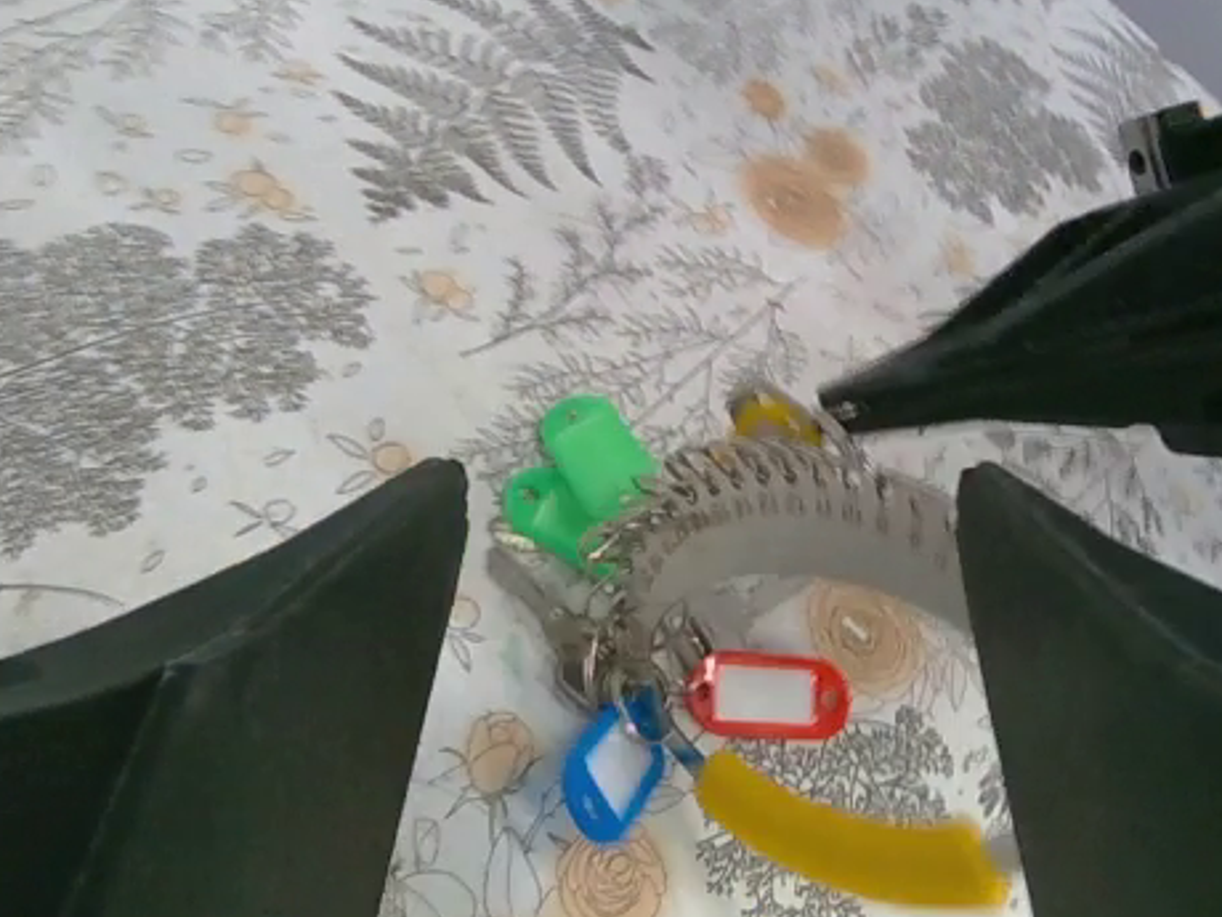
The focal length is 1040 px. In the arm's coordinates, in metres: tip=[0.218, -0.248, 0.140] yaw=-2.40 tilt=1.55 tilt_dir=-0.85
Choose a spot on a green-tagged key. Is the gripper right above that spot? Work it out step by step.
Green-tagged key: pixel (585, 434)
Where the gripper would land: (465, 742)
Offset right in the picture ≈ 0.012 m
Offset up in the picture ≈ 0.071 m
Picture right, in the arm's axes = (cos(yaw), sin(yaw)) = (cos(-2.40), sin(-2.40)) = (-0.737, -0.675)
Picture up, in the arm's axes = (-sin(yaw), cos(yaw)) = (0.675, -0.737)
Move = offset right × picture right + offset up × picture up = 0.012 × (-0.737, -0.675) + 0.071 × (0.675, -0.737) = (0.039, -0.060) m
New position = tip + move = (0.218, -0.248) + (0.039, -0.060) = (0.257, -0.308) m
Distance to move = √(0.039² + (-0.060)²) = 0.072 m
Lined up (within 0.02 m)? 0.072 ≥ 0.02, so no
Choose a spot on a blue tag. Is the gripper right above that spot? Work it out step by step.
Blue tag: pixel (609, 777)
Where the gripper would land: (465, 742)
Offset right in the picture ≈ 0.030 m
Offset up in the picture ≈ -0.009 m
Picture right, in the arm's axes = (cos(yaw), sin(yaw)) = (cos(-2.40), sin(-2.40)) = (-0.737, -0.675)
Picture up, in the arm's axes = (-sin(yaw), cos(yaw)) = (0.675, -0.737)
Move = offset right × picture right + offset up × picture up = 0.030 × (-0.737, -0.675) + (-0.009) × (0.675, -0.737) = (-0.028, -0.014) m
New position = tip + move = (0.218, -0.248) + (-0.028, -0.014) = (0.190, -0.262) m
Distance to move = √((-0.028)² + (-0.014)²) = 0.031 m
Lined up (within 0.02 m)? 0.031 ≥ 0.02, so no
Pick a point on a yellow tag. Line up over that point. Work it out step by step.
Yellow tag: pixel (745, 806)
Where the gripper would land: (465, 742)
Offset right in the picture ≈ 0.061 m
Offset up in the picture ≈ -0.014 m
Picture right, in the arm's axes = (cos(yaw), sin(yaw)) = (cos(-2.40), sin(-2.40)) = (-0.737, -0.675)
Picture up, in the arm's axes = (-sin(yaw), cos(yaw)) = (0.675, -0.737)
Move = offset right × picture right + offset up × picture up = 0.061 × (-0.737, -0.675) + (-0.014) × (0.675, -0.737) = (-0.054, -0.031) m
New position = tip + move = (0.218, -0.248) + (-0.054, -0.031) = (0.164, -0.279) m
Distance to move = √((-0.054)² + (-0.031)²) = 0.062 m
Already lined up (within 0.02 m)? 0.062 ≥ 0.02, so no
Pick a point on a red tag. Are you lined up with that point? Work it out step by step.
Red tag: pixel (739, 692)
Where the gripper would land: (465, 742)
Offset right in the picture ≈ 0.069 m
Offset up in the picture ≈ 0.021 m
Picture right, in the arm's axes = (cos(yaw), sin(yaw)) = (cos(-2.40), sin(-2.40)) = (-0.737, -0.675)
Picture up, in the arm's axes = (-sin(yaw), cos(yaw)) = (0.675, -0.737)
Move = offset right × picture right + offset up × picture up = 0.069 × (-0.737, -0.675) + 0.021 × (0.675, -0.737) = (-0.037, -0.062) m
New position = tip + move = (0.218, -0.248) + (-0.037, -0.062) = (0.181, -0.310) m
Distance to move = √((-0.037)² + (-0.062)²) = 0.072 m
Lined up (within 0.02 m)? 0.072 ≥ 0.02, so no
